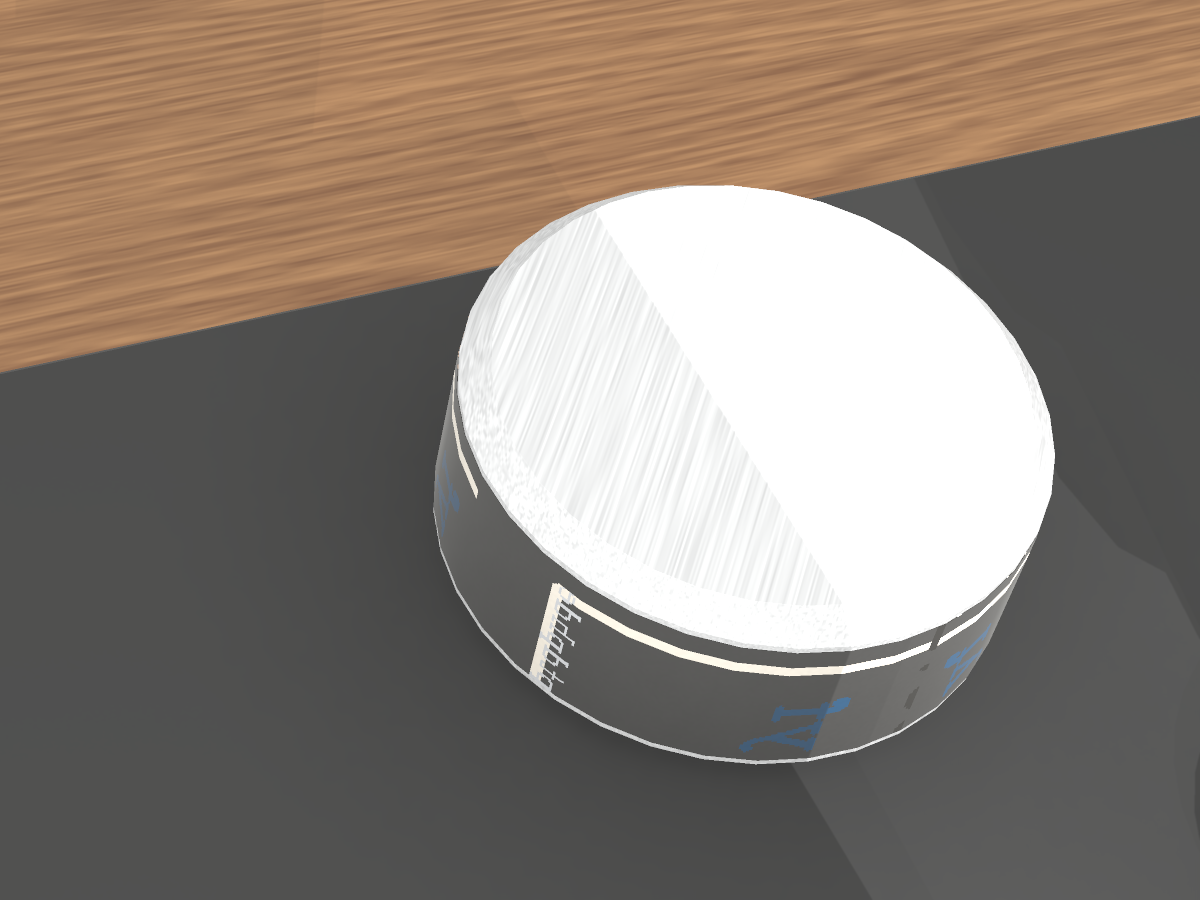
Operator: How far back from the point at [993, 432] is the point at [74, 94] along the optical axis?
Robot: 132.5 cm.
Operator: Could you estimate how far the point at [894, 247] is from the camera?
Robot: 43.1 cm.
Operator: Quick check: how far is the point at [966, 394] from the can seen at [738, 472]?
Robot: 3.8 cm.
Operator: Does the point at [163, 224] fall at a range of less than 300 cm from the camera? Write 1 for yes and 0 for no.
Robot: 1
Operator: I want to know how far the can seen at [738, 472] is from the camera.
Robot: 39.8 cm.
Operator: How far is the point at [361, 157] beyond the point at [966, 394] as seen from the camera?
Robot: 132.8 cm.
